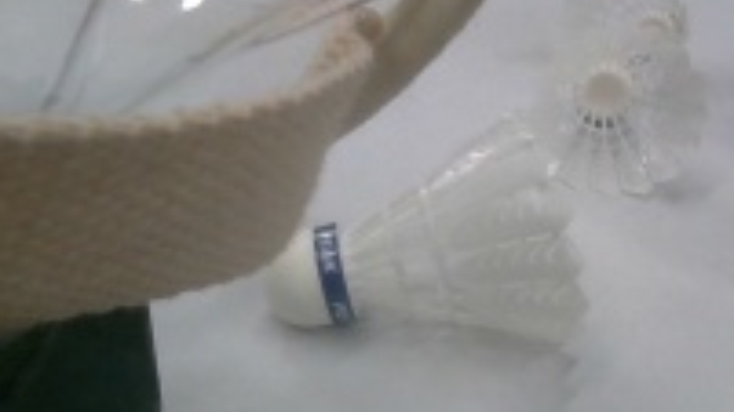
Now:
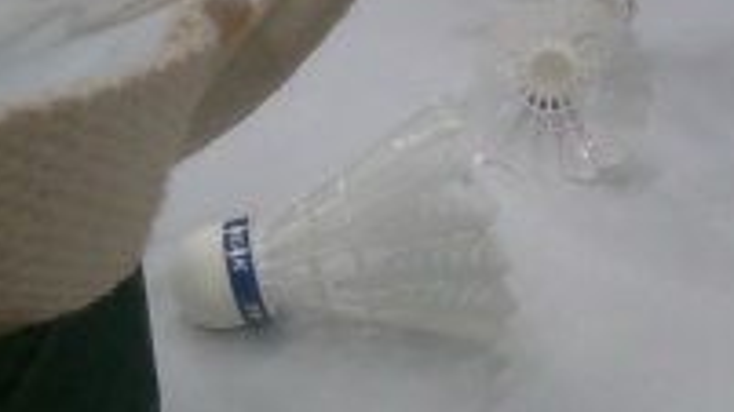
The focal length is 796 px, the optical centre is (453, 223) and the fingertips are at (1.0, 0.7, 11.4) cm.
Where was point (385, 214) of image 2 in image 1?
[465, 219]
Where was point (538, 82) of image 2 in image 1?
[593, 103]
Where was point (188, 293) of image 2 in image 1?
[279, 293]
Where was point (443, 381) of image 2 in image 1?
[516, 378]
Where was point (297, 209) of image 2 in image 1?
[381, 216]
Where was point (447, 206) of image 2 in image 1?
[524, 210]
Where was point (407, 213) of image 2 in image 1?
[486, 217]
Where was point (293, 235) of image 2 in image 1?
[378, 239]
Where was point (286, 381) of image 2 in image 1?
[370, 376]
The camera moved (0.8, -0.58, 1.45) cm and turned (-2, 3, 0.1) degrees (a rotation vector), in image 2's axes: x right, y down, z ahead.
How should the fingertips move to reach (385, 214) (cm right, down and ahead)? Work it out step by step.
In image 1: (465, 219)
Lens distortion: small
Corrected for the turn = (465, 219) rotated by (2, -3, -0.1) degrees = (423, 191)
Disparity in x = 423 − 385 = 38 px
Pixels from centre = 423 − 453 = -30 px
Depth = (focal length × move right − pixels from centre × move ahead) ÷ disparity = (796 × 0.8 − (-30) × 1.45) ÷ 38 = (636.8 − (-43.5)) ÷ 38 = 680.3 ÷ 38 = 17.9 cm
Right of the camera = (x − centre x) × depth ÷ focal length = (385 − 453) × 17.9 ÷ 796 = -1.5 cm
Down from the camera = (y − centre y) × depth ÷ focal length = (214 − 223) × 17.9 ÷ 796 = -0.2 cm
From the fingertips = (right, down, depth) − fingertips = (-1.5, -0.2, 17.9) − (1.0, 0.7, 11.4) = (-2.5, -0.9, 6.5) cm
Between the fingers? no
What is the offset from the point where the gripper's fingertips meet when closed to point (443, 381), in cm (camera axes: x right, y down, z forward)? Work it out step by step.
In image 1: (516, 378)
Lens distortion: small
Corrected for the turn = (516, 378) rotated by (2, -3, -0.1) degrees = (474, 349)
Disparity in y = 349 − 381 = -32 px
Pixels from centre = 349 − 223 = 126 px
Depth = (focal length × move down − pixels from centre × move ahead) ÷ disparity = (796 × (-0.58) − 126 × 1.45) ÷ (-32) = (-461.68 − 182.7) ÷ (-32) = -644.38 ÷ (-32) = 20.1 cm
Right of the camera = (x − centre x) × depth ÷ focal length = (443 − 453) × 20.1 ÷ 796 = -0.3 cm
Down from the camera = (y − centre y) × depth ÷ focal length = (381 − 223) × 20.1 ÷ 796 = 4.0 cm
From the fingertips = (right, down, depth) − fingertips = (-0.3, 4.0, 20.1) − (1.0, 0.7, 11.4) = (-1.3, 3.3, 8.7) cm
Between the fingers? no
